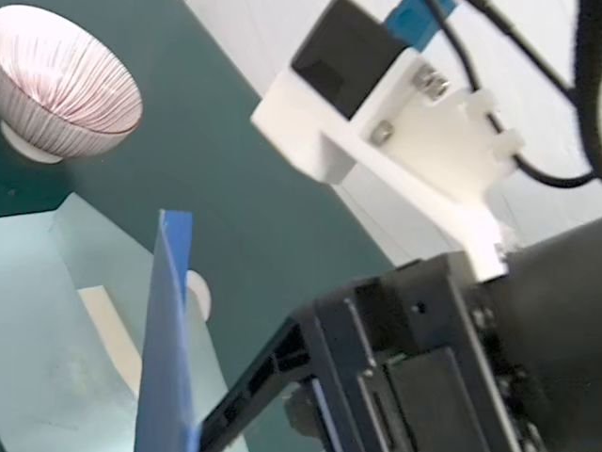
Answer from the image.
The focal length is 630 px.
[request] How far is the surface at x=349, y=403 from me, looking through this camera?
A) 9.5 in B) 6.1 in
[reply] B
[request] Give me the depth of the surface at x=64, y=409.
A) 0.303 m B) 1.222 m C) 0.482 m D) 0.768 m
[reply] A
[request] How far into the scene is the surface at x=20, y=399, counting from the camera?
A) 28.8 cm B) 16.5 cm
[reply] A
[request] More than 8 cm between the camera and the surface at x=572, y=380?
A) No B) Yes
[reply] B
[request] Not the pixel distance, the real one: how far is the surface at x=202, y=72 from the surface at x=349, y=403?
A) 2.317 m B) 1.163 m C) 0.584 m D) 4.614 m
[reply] C
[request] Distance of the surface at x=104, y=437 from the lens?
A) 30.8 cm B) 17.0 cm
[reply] A
